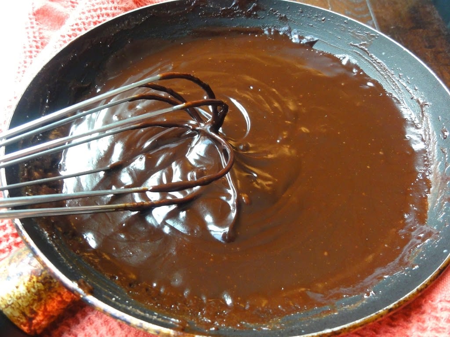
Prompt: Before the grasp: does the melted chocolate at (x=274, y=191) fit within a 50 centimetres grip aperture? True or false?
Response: True

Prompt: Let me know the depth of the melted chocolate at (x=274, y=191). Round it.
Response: Around 29 centimetres

